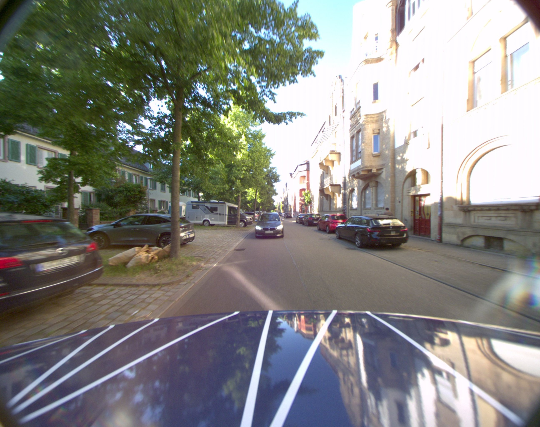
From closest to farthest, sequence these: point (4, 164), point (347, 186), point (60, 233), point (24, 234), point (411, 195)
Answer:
point (24, 234)
point (60, 233)
point (411, 195)
point (4, 164)
point (347, 186)

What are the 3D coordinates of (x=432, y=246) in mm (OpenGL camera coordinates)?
(7221, -1370, -8482)

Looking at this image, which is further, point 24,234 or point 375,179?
point 375,179

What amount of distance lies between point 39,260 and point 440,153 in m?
13.0

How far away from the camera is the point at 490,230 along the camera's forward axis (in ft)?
21.9

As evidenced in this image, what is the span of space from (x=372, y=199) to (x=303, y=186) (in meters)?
38.9

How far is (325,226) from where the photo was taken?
48.6 ft

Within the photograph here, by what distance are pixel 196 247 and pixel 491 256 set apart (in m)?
11.3

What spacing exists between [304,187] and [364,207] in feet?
126

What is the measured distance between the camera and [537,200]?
18.9ft

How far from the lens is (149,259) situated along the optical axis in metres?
5.11

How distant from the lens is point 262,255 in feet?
25.2

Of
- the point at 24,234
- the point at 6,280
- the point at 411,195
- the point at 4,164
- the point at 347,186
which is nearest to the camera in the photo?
the point at 6,280

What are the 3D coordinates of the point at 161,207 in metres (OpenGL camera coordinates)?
(-16.24, 1.19, -28.14)

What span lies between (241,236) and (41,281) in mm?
10770

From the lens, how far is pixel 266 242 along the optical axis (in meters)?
10.8

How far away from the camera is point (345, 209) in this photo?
1972cm

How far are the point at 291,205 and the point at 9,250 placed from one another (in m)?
69.6

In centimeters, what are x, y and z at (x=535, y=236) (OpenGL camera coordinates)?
(767, -59, -550)

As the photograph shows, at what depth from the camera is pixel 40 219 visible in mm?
10693

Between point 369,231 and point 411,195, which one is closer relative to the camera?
point 369,231

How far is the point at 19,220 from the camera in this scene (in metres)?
10.3

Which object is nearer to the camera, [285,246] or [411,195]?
[285,246]
